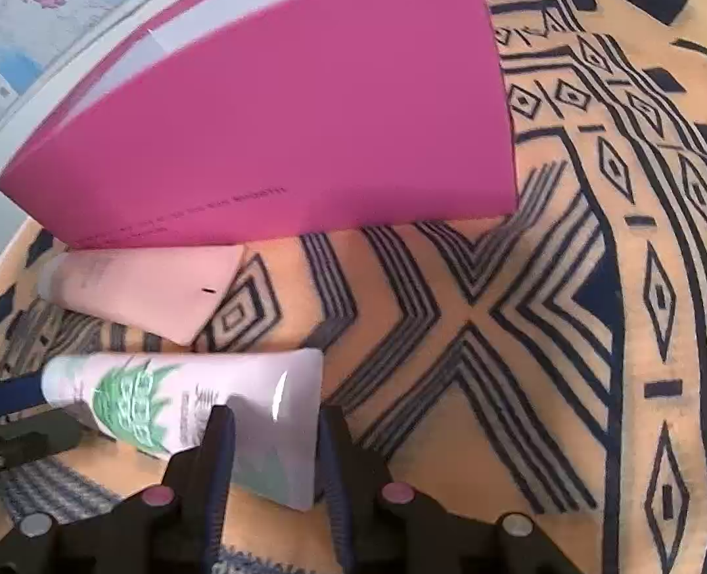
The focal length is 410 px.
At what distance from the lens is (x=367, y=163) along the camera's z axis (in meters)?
0.149

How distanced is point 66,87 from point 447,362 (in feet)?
2.043

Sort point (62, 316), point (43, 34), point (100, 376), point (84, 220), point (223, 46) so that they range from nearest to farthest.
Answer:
point (223, 46)
point (100, 376)
point (84, 220)
point (62, 316)
point (43, 34)

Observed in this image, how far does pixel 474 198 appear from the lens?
0.503 feet

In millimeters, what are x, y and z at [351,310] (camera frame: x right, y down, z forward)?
(-1, 9, 155)

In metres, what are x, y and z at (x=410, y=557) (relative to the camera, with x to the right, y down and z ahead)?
(0.013, 0.048, 0.061)

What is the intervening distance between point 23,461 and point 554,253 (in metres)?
0.217

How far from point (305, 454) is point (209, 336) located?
0.267 feet

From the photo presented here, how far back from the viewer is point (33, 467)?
6.22 inches

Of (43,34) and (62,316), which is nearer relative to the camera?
(62,316)

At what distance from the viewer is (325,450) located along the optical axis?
0.100m

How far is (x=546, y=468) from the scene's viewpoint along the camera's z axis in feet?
0.319

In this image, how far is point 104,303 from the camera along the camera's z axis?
0.191 m

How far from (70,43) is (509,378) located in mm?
597

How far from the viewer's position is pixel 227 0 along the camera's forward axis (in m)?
0.284

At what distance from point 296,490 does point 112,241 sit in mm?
194

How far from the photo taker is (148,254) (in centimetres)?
20.2

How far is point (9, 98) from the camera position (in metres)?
0.444

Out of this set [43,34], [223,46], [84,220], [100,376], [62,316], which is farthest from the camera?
[43,34]

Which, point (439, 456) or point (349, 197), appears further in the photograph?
point (349, 197)

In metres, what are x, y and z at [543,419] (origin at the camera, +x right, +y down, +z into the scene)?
(0.058, 0.037, 0.106)

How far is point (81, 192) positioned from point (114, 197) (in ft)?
0.074

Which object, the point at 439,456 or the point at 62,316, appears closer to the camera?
the point at 439,456
